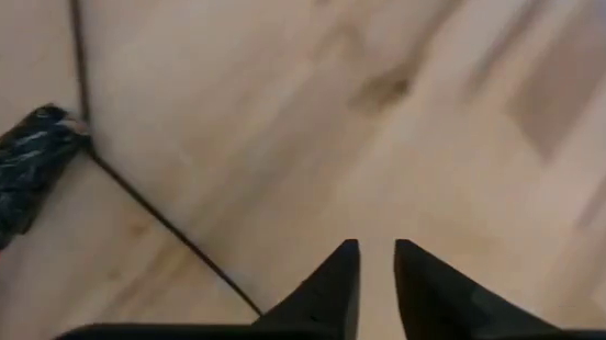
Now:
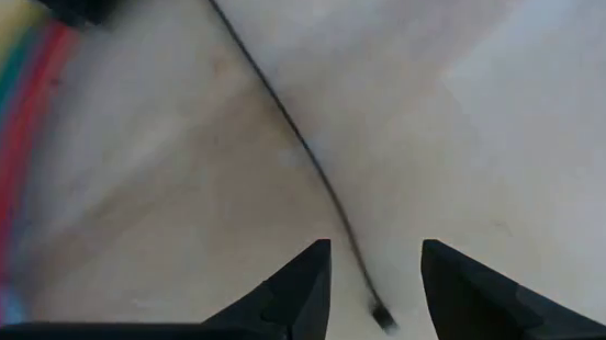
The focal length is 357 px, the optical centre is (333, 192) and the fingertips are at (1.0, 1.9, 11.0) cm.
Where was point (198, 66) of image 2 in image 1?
[117, 235]
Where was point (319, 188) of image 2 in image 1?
[243, 307]
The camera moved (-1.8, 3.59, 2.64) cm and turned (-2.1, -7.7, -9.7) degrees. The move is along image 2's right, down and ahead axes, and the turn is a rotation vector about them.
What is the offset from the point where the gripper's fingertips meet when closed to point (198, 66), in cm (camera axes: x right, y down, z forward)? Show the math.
Same point in image 1: (117, 235)
Lens distortion: small
Corrected for the turn = (117, 235) rotated by (2.1, 7.7, 9.7) degrees = (175, 189)
Disparity in y = 189 − 66 = 123 px
Pixels from centre = 189 − 192 = -3 px
Depth = (focal length × move down − pixels from centre × move ahead) / disparity = (357 × 3.59 − (-3) × 2.64) / 123 = (1281.63 − (-7.92)) / 123 = 1289.55 / 123 = 10.5 cm
Right of the camera = (x − centre x) × depth / focal length = (198 − 333) × 10.5 / 357 = -4.0 cm
Down from the camera = (y − centre y) × depth / focal length = (66 − 192) × 10.5 / 357 = -3.7 cm
Offset = (right, down, depth) − fingertips = (-4.0, -3.7, 10.5) − (1.0, 1.9, 11.0) = (-5.0, -5.6, -0.5) cm
Between the fingers? no
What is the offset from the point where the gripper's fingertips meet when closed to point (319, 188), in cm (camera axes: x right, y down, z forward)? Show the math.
Same point in image 1: (243, 307)
Lens distortion: small
Corrected for the turn = (243, 307) rotated by (2.1, 7.7, 9.7) degrees = (277, 278)
Disparity in y = 278 − 188 = 90 px
Pixels from centre = 278 − 192 = 86 px
Depth = (focal length × move down − pixels from centre × move ahead) / disparity = (357 × 3.59 − 86 × 2.64) / 90 = (1281.63 − 227.04) / 90 = 1054.59 / 90 = 11.7 cm
Right of the camera = (x − centre x) × depth / focal length = (319 − 333) × 11.7 / 357 = -0.5 cm
Down from the camera = (y − centre y) × depth / focal length = (188 − 192) × 11.7 / 357 = -0.1 cm
Offset = (right, down, depth) − fingertips = (-0.5, -0.1, 11.7) − (1.0, 1.9, 11.0) = (-1.5, -2.0, 0.7) cm
Between the fingers? maybe
